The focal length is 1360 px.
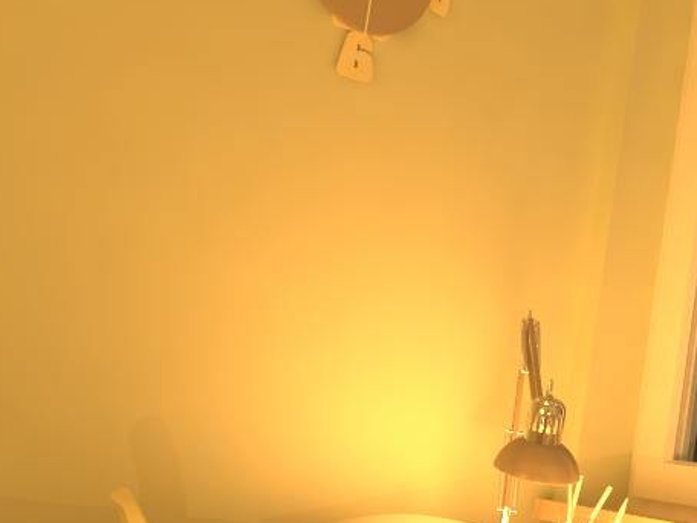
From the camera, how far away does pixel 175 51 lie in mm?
2316

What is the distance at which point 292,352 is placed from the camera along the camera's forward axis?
2.41m

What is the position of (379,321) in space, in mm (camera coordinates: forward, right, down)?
(2507, 58, 112)

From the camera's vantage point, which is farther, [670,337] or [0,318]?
[670,337]

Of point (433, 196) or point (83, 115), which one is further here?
point (433, 196)

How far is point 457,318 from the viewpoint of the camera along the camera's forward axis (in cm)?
260

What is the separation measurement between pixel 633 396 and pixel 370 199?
0.71 meters

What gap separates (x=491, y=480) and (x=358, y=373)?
374 millimetres

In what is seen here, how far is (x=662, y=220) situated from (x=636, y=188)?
0.10 meters

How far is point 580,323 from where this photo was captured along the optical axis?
9.01 ft

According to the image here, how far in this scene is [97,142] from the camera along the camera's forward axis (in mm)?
2240

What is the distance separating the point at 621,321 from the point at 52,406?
3.86 ft

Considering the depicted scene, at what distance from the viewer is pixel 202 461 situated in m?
2.31

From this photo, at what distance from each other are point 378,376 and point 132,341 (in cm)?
49

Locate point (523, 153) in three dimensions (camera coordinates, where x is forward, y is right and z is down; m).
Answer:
(2.69, 0.35, -0.21)

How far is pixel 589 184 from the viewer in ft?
9.11

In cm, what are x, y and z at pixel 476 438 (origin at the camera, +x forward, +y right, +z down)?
(261, 25, 34)

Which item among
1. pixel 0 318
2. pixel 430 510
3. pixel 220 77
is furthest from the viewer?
pixel 430 510

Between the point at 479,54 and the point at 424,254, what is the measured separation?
1.35ft

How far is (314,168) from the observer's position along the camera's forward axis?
8.03 ft

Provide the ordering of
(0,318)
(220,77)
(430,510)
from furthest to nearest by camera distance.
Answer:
(430,510) → (220,77) → (0,318)

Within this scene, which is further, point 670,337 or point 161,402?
point 670,337

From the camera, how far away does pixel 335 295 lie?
246cm
